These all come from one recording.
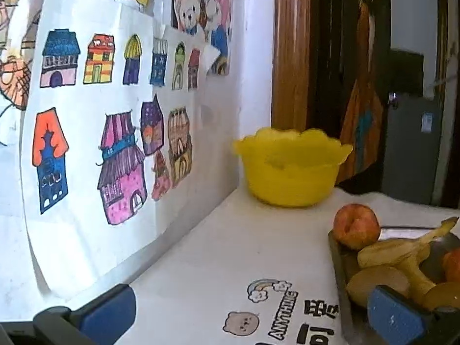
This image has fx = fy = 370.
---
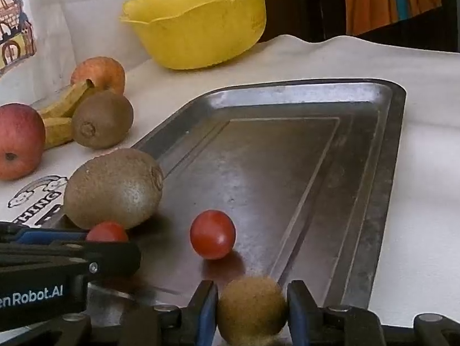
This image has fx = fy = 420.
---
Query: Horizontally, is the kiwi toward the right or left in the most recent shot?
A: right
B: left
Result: B: left
